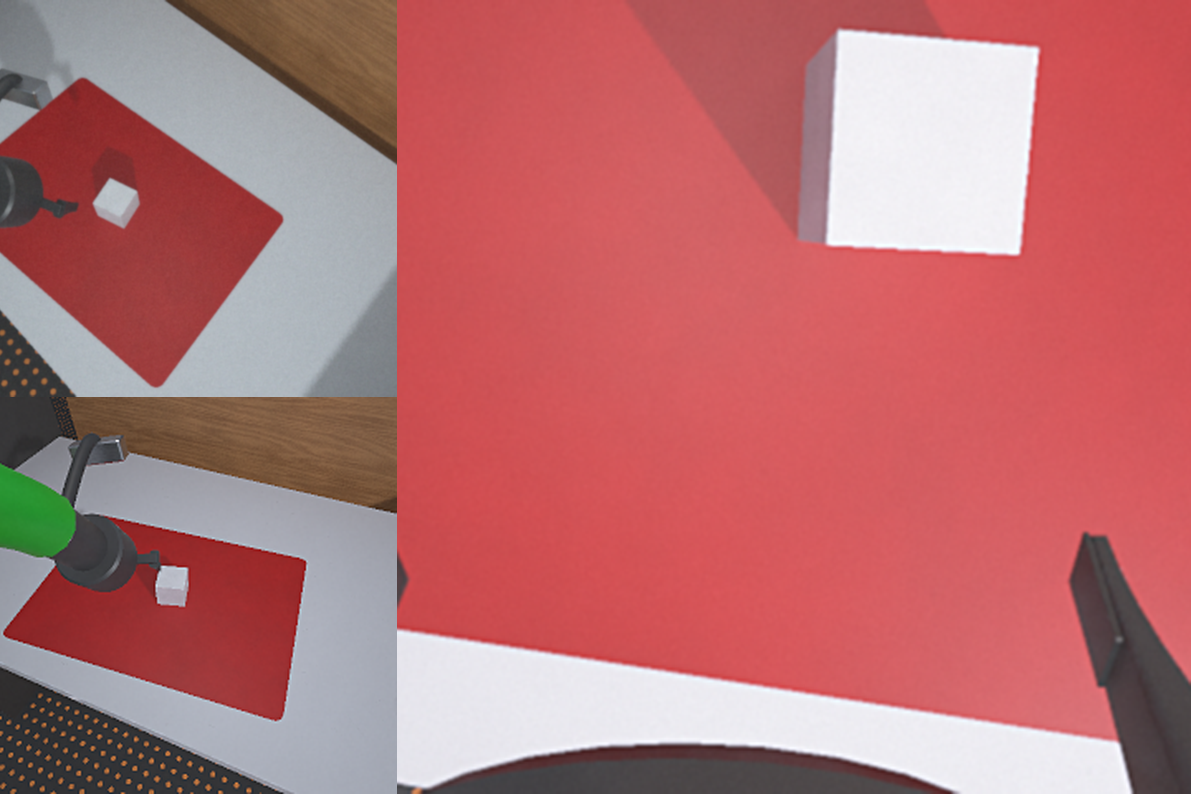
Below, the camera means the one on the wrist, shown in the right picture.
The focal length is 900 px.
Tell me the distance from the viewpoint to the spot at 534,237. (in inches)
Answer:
10.2 in, roughly.
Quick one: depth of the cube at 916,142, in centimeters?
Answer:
Roughly 22.0 cm.
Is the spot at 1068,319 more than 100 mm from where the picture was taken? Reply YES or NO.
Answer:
YES
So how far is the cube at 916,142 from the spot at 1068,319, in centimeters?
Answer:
Approximately 9.6 cm.
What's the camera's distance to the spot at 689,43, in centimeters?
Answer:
25.6 cm from the camera.
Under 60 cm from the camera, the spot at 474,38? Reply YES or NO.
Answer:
YES
